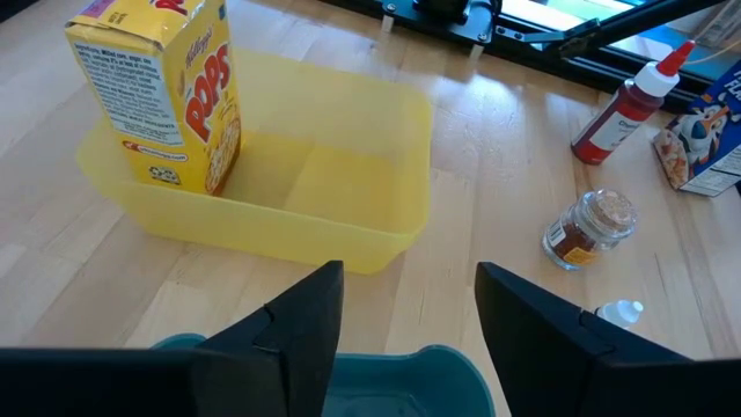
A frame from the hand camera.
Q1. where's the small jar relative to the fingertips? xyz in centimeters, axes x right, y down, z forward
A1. [13.7, -0.9, 14.6]

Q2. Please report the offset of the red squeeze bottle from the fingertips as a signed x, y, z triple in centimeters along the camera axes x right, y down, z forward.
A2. [20.0, -10.5, 20.6]

